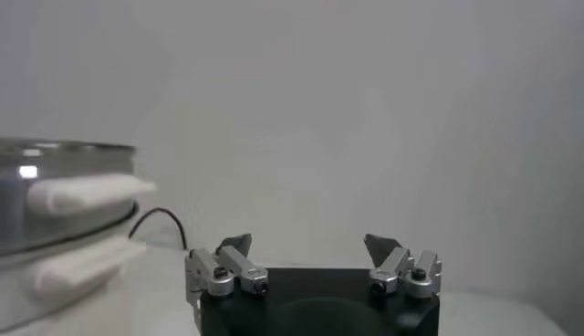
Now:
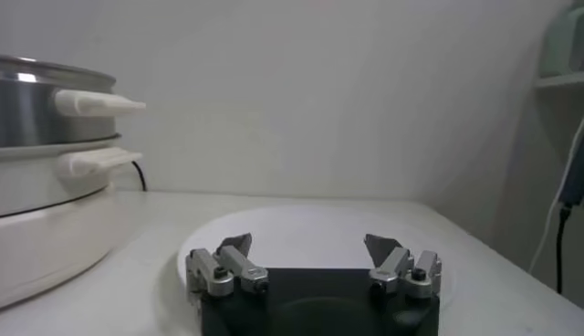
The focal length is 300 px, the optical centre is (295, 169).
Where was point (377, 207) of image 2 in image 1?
[462, 304]
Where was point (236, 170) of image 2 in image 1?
[283, 234]
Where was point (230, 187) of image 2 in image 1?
[275, 253]
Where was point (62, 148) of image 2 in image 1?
[31, 256]
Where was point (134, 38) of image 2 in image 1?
[186, 89]
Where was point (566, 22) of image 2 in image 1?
out of view
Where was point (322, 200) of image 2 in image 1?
hidden
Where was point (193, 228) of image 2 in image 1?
hidden
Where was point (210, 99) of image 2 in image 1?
[258, 152]
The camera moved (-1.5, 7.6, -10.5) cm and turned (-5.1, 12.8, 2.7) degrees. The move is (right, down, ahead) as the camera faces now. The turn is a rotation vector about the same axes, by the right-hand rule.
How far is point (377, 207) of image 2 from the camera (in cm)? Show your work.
In image 1: (462, 304)
Lens distortion: small
With the camera's turn undone = (462, 304) rotated by (5.1, -12.8, -2.7) degrees = (384, 257)
Shift in y = 257 - 207 = 50 px
Pixels from centre = 257 - 169 = 88 px
Depth = (focal length × move down - pixels from centre × move ahead) / shift = (300 × 7.6 - 88 × (-10.5)) / 50 = (2280 - (-924)) / 50 = 3204 / 50 = 64.1 cm
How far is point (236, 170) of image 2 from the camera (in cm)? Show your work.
In image 1: (283, 234)
Lens distortion: small
With the camera's turn undone = (283, 234) rotated by (5.1, -12.8, -2.7) degrees = (217, 210)
Shift in y = 210 - 170 = 40 px
Pixels from centre = 210 - 169 = 41 px
Depth = (focal length × move down - pixels from centre × move ahead) / shift = (300 × 7.6 - 41 × (-10.5)) / 40 = (2280 - (-430.5)) / 40 = 2710.5 / 40 = 67.8 cm
